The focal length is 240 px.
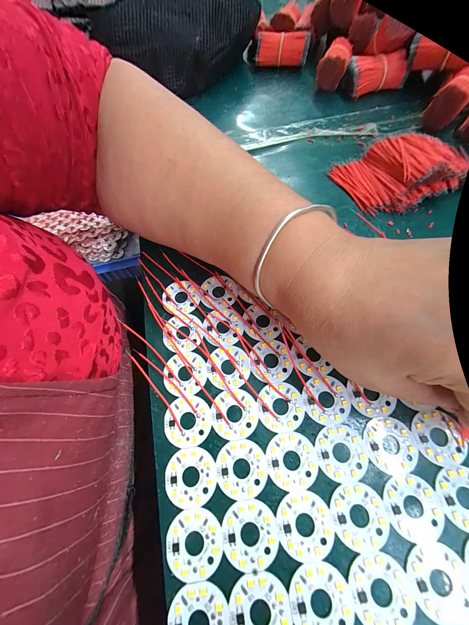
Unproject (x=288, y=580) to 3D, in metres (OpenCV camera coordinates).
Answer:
(0.028, 0.139, 0.122)

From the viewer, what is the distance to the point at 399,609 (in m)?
0.116

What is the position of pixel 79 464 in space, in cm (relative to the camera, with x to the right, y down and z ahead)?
(-8.8, 8.6, 13.4)

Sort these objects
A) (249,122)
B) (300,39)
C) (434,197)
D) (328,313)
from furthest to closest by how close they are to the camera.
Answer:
1. (300,39)
2. (249,122)
3. (434,197)
4. (328,313)

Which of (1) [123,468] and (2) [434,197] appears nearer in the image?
(1) [123,468]

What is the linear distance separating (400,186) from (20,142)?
0.948 ft

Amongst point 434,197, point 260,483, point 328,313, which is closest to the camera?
point 328,313

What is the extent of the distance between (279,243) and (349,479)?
0.143 m

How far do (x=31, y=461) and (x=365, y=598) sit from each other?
0.582 ft

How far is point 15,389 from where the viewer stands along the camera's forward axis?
0.115 metres

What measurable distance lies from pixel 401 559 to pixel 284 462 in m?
0.072

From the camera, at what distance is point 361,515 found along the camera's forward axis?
132 millimetres

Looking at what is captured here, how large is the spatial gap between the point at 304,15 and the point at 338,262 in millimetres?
471

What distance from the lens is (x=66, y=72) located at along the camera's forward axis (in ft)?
0.463

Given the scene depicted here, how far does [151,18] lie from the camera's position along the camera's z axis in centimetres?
26.2

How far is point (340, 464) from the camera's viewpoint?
142 millimetres

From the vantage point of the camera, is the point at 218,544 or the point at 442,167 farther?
the point at 442,167

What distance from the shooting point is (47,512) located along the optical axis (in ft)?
0.375

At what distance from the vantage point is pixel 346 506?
0.134 metres

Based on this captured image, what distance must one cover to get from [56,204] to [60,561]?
8.87 inches

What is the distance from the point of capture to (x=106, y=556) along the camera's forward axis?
0.569 feet

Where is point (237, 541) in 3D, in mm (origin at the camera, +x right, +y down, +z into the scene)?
(2, 125, 129)
